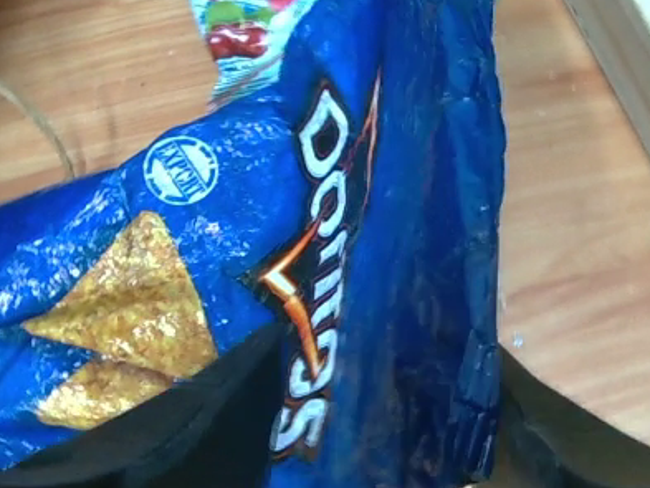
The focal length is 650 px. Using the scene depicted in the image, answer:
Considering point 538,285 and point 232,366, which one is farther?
point 538,285

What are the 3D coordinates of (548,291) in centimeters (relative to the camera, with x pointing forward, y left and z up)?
(26.8, -9.6, -2.1)

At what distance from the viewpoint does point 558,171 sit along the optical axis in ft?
0.910

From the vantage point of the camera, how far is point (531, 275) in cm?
27.0

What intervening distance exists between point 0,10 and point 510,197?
0.897ft

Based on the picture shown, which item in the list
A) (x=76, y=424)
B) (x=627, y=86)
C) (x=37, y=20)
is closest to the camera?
(x=76, y=424)

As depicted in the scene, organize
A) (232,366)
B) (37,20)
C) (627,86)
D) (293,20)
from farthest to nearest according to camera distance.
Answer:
1. (37,20)
2. (293,20)
3. (627,86)
4. (232,366)

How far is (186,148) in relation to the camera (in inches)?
10.67

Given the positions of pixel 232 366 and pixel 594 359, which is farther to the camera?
pixel 594 359

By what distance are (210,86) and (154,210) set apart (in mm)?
81

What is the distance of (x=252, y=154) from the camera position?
268mm

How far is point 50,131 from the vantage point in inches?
12.67

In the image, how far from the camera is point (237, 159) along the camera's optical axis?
0.882ft

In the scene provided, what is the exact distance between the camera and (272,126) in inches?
10.56

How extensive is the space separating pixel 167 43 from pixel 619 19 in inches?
8.25

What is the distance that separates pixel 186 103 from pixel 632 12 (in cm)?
20.2

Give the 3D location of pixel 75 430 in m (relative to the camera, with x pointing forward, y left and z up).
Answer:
(0.246, 0.091, -0.069)

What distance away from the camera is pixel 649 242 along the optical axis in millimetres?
264

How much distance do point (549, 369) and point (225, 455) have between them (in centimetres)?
19.6

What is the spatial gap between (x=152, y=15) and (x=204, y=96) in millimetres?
53

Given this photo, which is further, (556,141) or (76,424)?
(556,141)

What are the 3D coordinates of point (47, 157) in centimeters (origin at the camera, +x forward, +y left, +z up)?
(32.6, 13.3, 4.1)

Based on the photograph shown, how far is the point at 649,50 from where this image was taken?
23.6cm
